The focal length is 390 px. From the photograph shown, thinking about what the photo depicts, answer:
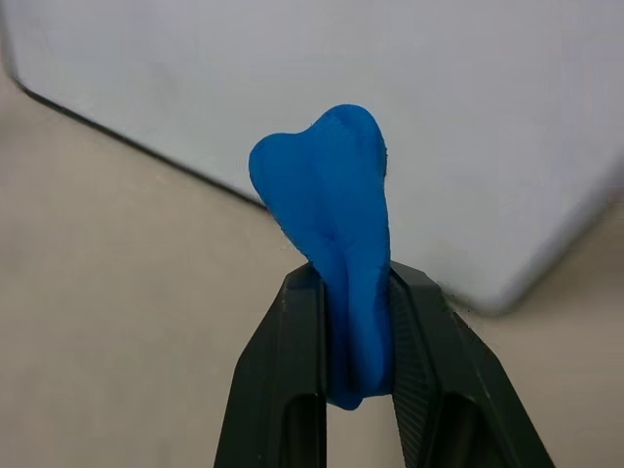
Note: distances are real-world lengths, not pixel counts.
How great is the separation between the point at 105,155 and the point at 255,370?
194mm

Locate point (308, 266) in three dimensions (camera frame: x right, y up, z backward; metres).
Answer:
(0.000, -0.008, -0.089)

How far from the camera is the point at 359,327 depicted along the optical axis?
79mm

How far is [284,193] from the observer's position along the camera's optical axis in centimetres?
9.5

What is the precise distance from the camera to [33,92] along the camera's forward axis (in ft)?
0.740

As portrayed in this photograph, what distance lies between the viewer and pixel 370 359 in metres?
0.076

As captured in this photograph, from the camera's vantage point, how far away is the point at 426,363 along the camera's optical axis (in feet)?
0.208

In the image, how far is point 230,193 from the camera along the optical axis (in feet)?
0.690

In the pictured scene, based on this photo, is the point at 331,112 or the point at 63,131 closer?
the point at 331,112

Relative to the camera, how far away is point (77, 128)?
22.1cm

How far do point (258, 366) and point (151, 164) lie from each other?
0.587 feet

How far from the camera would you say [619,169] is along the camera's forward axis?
0.134 m

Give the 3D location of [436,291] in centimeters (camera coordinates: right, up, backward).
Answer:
(2.5, -1.1, -7.5)

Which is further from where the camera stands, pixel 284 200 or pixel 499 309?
pixel 499 309

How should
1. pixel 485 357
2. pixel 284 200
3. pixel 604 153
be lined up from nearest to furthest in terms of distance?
1. pixel 485 357
2. pixel 284 200
3. pixel 604 153

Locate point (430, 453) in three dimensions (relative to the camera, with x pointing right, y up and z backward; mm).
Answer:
(21, -37, -64)

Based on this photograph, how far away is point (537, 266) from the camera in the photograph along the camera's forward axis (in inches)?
6.72

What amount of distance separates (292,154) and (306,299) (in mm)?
42

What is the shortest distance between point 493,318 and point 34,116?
27.5 cm

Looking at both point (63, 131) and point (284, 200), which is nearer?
point (284, 200)

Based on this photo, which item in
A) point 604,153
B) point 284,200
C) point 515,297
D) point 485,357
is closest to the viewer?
point 485,357

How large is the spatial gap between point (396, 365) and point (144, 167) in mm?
185

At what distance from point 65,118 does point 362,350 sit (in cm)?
23.0
